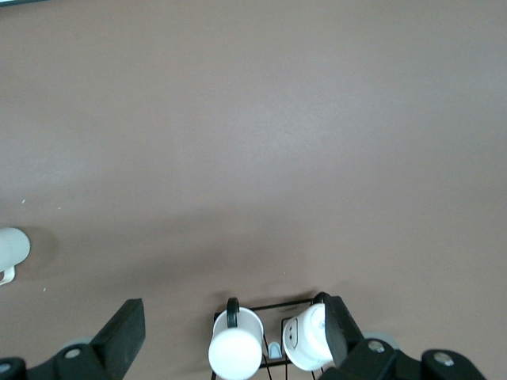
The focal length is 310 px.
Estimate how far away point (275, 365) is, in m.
0.62
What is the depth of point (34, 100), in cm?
58.5
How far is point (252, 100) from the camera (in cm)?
59.3
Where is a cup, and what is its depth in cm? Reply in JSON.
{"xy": [234, 352], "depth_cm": 50.2}
